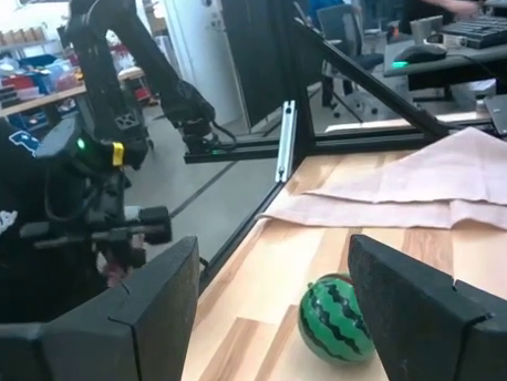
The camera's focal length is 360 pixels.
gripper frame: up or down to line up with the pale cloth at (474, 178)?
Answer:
down
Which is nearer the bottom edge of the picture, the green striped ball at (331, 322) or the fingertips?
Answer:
the green striped ball at (331, 322)
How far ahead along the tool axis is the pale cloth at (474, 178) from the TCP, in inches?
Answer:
approximately 12.6 in
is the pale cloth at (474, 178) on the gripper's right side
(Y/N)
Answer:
Y
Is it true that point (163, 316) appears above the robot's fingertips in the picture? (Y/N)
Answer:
N
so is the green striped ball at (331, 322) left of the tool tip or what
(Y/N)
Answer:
N
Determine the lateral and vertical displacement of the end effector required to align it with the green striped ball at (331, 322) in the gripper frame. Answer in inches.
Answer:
2.0 in right, 4.5 in down
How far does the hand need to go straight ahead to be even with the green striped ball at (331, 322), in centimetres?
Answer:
approximately 9.7 cm
